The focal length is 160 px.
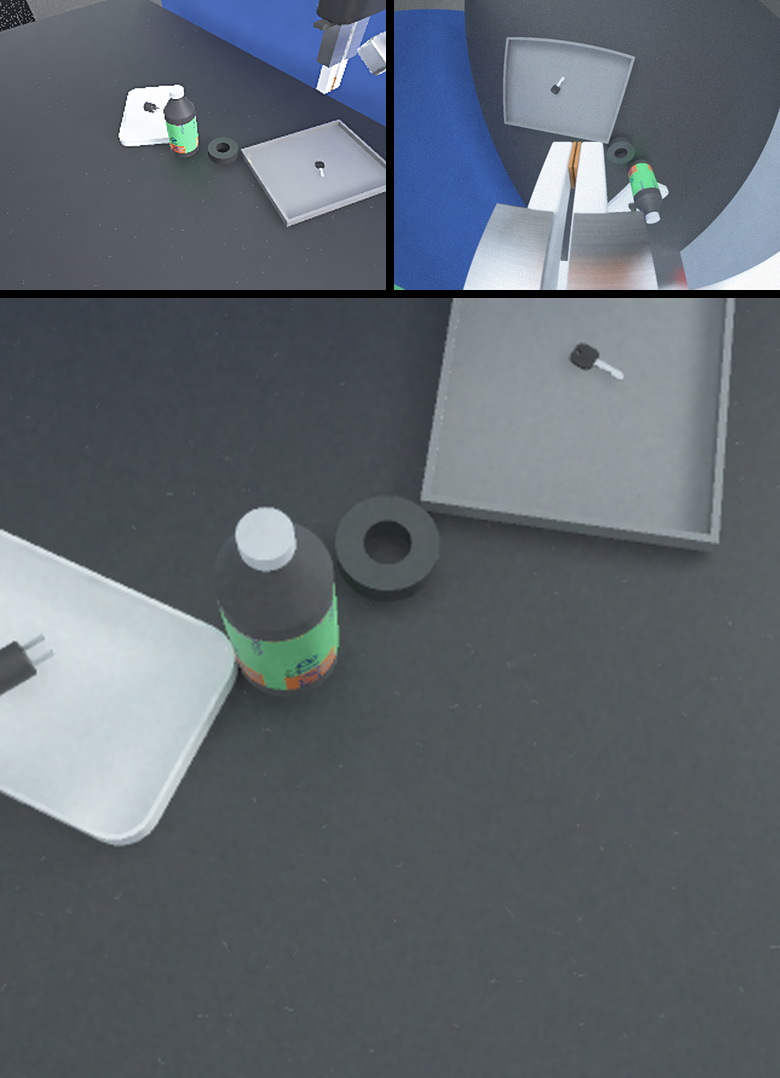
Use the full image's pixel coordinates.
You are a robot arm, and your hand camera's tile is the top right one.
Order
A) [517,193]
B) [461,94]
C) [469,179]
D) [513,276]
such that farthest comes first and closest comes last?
[517,193], [469,179], [461,94], [513,276]

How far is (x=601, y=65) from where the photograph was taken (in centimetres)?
27.2

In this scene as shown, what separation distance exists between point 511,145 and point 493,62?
0.224m

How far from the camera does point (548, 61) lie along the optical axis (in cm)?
27.1

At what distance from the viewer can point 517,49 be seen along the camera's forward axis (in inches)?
10.04

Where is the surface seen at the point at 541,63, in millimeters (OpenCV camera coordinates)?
(-93, -161, 274)

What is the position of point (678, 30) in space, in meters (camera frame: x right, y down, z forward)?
(0.181, -0.230, 0.214)

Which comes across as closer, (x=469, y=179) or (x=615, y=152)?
(x=615, y=152)

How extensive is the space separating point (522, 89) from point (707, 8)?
459mm

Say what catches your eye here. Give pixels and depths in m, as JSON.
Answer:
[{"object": "charger", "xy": [632, 207], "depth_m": 0.492}, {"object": "bottle", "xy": [645, 190], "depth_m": 0.319}, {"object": "key", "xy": [556, 87], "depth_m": 0.299}, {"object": "tray", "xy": [578, 94], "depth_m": 0.309}]

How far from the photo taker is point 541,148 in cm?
39.5

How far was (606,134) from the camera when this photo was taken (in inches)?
14.16

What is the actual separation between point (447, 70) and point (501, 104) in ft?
0.885

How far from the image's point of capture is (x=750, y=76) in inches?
8.84

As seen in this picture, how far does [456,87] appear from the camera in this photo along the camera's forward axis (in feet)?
1.196

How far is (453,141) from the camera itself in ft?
1.219

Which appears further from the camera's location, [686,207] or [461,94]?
[686,207]

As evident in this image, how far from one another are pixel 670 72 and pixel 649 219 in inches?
12.34
